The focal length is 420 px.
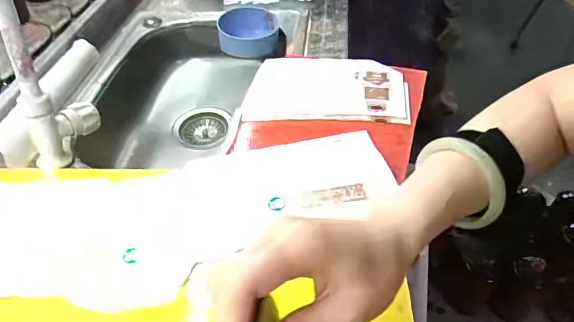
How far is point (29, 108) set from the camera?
1.563 ft

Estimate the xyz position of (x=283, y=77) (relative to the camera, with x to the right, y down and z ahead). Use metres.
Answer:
(-0.005, -0.127, 0.636)

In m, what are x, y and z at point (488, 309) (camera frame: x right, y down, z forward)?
(0.483, 0.358, 1.020)

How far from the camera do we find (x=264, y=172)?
472mm

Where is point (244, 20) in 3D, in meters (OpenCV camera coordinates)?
(-0.079, -0.263, 0.779)

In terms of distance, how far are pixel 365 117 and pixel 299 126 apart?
90mm

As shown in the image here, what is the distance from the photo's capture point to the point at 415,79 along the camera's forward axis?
61.8 cm

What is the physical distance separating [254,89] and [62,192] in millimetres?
308

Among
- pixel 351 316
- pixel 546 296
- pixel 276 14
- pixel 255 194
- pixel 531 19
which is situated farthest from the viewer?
pixel 531 19

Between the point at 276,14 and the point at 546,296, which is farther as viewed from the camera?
the point at 546,296

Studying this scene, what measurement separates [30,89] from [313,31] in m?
0.467

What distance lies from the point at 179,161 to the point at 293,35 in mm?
305

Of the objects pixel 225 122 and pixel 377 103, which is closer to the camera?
pixel 377 103

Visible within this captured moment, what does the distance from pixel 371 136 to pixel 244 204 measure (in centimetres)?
18.9

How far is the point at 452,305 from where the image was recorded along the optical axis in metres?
1.027

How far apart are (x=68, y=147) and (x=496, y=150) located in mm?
490

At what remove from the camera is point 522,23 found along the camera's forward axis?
2.153 m

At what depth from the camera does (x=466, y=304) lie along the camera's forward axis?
1025mm

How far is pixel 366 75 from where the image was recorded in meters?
0.613

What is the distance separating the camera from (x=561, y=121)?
34.9 cm

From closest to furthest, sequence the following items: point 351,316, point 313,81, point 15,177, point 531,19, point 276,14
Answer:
1. point 351,316
2. point 15,177
3. point 313,81
4. point 276,14
5. point 531,19

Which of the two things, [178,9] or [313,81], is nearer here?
[313,81]

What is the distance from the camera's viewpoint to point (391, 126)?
0.540 m
